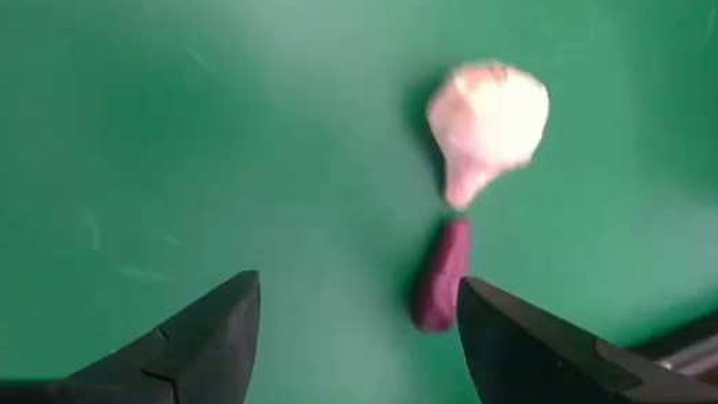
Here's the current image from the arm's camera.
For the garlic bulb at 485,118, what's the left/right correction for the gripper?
right by 4.9 cm

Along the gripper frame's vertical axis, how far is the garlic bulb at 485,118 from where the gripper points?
up by 3.0 cm

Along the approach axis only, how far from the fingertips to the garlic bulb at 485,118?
~6.9 cm

